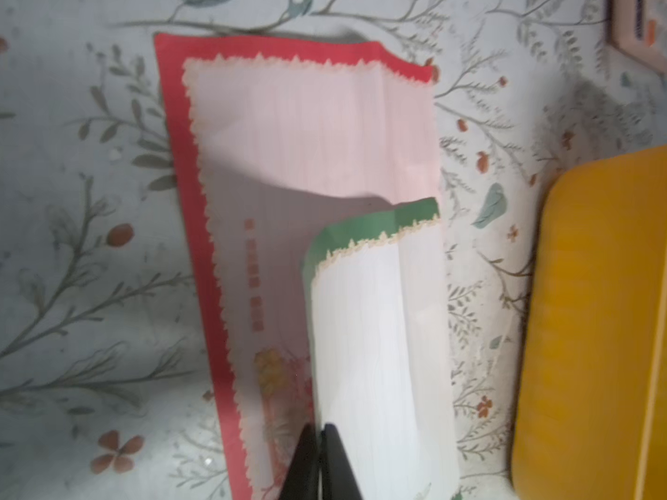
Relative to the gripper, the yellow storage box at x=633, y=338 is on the right.
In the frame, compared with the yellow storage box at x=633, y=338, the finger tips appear lower.
